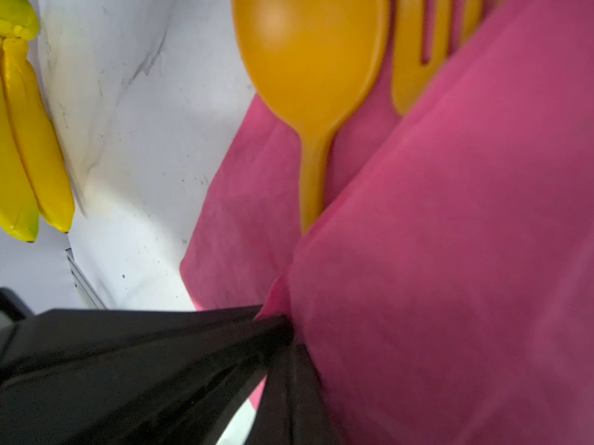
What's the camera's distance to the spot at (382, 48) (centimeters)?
5.4 cm.
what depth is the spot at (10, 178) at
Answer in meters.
Estimated at 0.249 m.
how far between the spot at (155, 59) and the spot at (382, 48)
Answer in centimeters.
It comes to 11.6 cm.
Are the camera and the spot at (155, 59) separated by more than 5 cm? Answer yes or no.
Yes
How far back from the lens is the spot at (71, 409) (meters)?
Close to 0.056 m.
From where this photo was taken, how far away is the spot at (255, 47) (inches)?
2.8 in, roughly.
